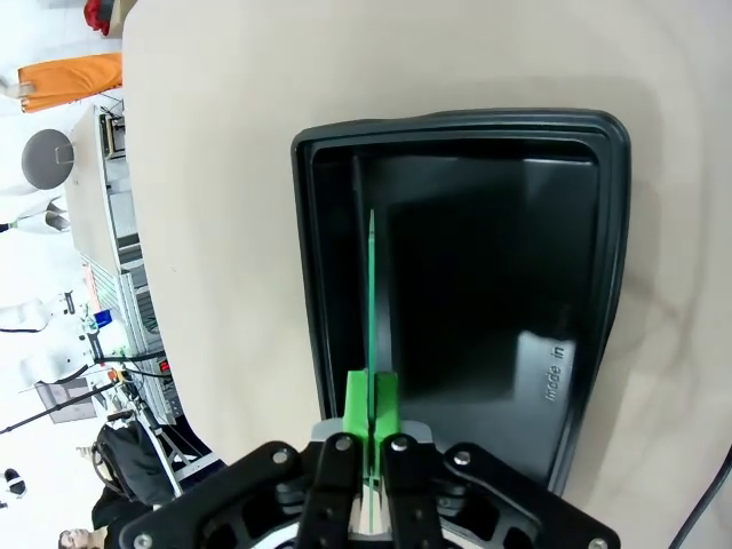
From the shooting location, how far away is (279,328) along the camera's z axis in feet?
0.954

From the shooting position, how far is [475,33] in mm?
136

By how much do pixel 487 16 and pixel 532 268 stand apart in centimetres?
10.1

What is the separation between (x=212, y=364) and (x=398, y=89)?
0.343 m

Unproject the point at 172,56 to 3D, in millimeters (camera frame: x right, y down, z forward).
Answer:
(-175, -207, 301)

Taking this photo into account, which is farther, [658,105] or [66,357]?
[66,357]

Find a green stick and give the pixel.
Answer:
(373,287)

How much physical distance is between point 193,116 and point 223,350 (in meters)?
0.217

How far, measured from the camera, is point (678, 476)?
123 mm

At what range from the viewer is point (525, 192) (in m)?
0.144

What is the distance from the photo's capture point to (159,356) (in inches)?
54.58

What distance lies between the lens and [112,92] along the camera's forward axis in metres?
2.248

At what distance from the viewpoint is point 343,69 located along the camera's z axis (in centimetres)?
18.4

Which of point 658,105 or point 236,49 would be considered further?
point 236,49

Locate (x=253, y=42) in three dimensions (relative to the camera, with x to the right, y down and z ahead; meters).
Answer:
(-0.072, -0.155, 0.223)

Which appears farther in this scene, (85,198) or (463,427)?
(85,198)

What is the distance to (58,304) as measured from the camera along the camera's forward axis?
1.819 m

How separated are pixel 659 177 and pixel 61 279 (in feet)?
9.870
